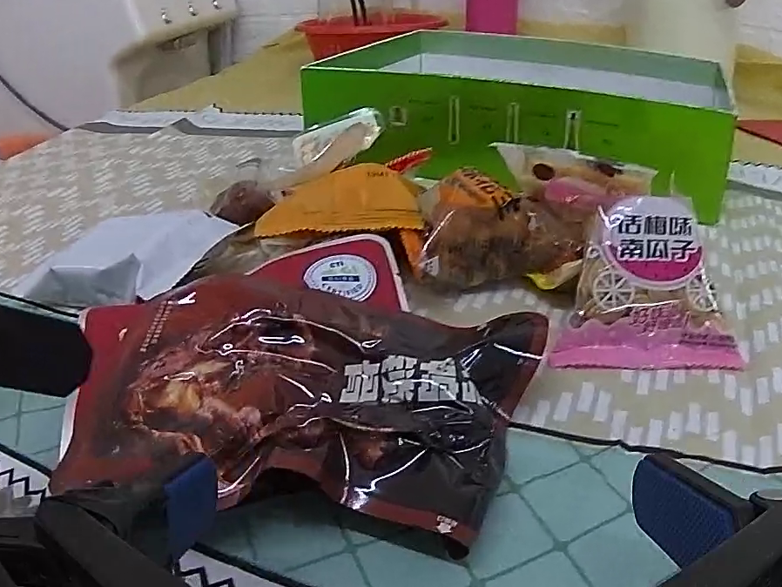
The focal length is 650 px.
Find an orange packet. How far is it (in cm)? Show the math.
Pixel: (365, 195)
Endpoints: (280, 202), (415, 195)
Span in the image = √((415 - 280)² + (202 - 195)²) = 135 px
Physical span ≈ 6.0 cm
Depth = focal length · physical span / span in the image = 650 · 6.0 / 135 = 28.9 cm
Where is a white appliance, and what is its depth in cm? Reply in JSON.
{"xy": [89, 3], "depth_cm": 69.4}
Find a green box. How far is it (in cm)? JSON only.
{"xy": [457, 93], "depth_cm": 37.5}
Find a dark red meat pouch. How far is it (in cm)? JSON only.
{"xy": [389, 408], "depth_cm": 18.9}
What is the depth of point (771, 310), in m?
0.271
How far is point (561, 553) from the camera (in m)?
0.168
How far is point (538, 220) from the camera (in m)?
0.275
